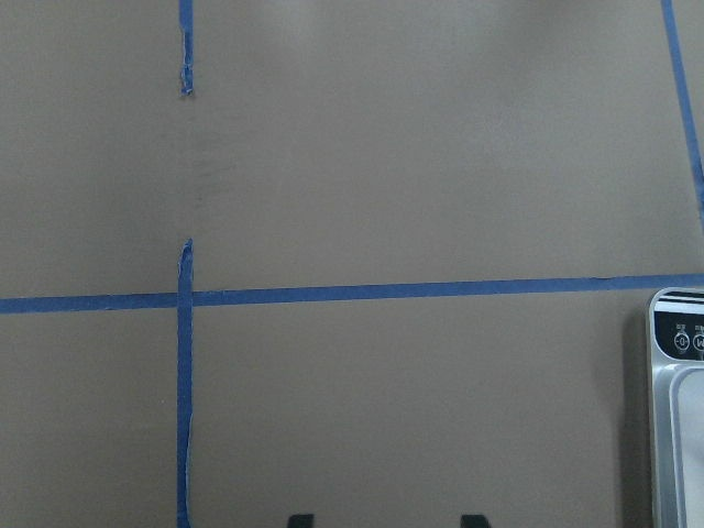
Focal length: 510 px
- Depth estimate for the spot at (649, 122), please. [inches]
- About 16.3 inches from the camera.
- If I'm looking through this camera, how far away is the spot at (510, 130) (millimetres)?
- I'd say 398 millimetres.
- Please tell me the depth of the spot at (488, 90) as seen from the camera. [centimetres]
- Somewhere near 40.2 centimetres.
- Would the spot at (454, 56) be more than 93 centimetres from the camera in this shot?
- no
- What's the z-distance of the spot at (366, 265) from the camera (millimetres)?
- Its depth is about 367 millimetres.
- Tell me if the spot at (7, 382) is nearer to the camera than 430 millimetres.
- yes
